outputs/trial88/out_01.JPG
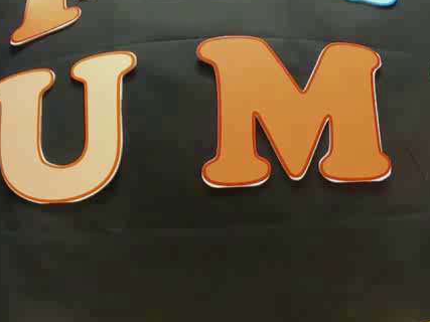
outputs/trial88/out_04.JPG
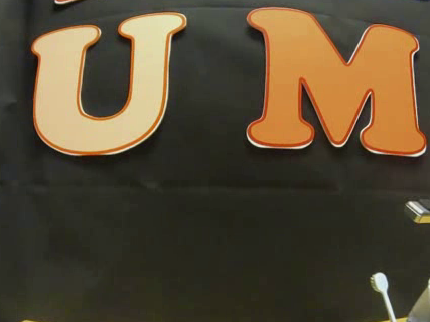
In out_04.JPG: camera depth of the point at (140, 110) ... 22 inches
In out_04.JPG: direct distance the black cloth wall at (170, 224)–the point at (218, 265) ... 5 inches
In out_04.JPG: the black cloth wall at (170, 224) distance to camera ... 22 inches
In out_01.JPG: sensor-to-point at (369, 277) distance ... 21 inches
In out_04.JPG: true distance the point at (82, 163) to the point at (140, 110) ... 6 inches
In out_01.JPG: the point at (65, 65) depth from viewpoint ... 22 inches
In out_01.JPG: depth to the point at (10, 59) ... 22 inches
